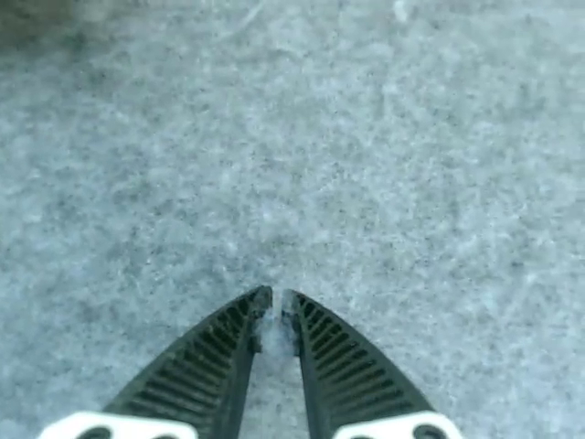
How far away does the spot at (x=90, y=230) sit from the point where this was shot in cm? 14.0 centimeters
Tell me the distance from the viewpoint to the spot at (x=236, y=373). [cm] 9.1 centimeters
How much distance separates the camera from the spot at (x=351, y=140) in cm? 14.5 centimeters
